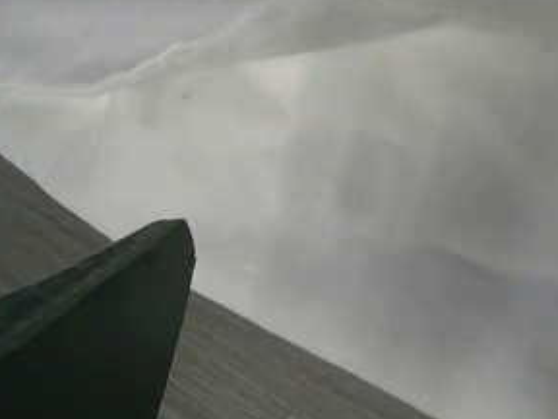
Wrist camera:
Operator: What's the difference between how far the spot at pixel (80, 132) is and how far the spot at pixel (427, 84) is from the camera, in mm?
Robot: 101 mm.
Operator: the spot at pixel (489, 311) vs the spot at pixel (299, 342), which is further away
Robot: The spot at pixel (299, 342).
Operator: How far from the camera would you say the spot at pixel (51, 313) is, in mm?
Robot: 105 mm.
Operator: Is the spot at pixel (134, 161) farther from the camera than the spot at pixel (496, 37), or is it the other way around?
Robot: The spot at pixel (134, 161).
